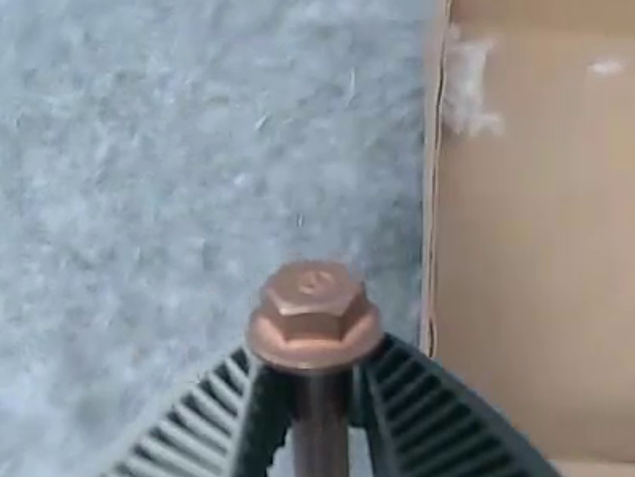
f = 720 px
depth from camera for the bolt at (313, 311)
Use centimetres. The bolt at (313, 311) sits about 10.7 cm away.
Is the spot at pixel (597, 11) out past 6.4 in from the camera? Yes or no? Yes.
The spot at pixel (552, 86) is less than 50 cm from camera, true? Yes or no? Yes.
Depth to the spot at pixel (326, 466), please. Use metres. Its depth is about 0.125 m.
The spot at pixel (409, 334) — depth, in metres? Estimated at 0.214 m.
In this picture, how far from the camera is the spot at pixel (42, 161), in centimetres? Depth: 23.5 cm.
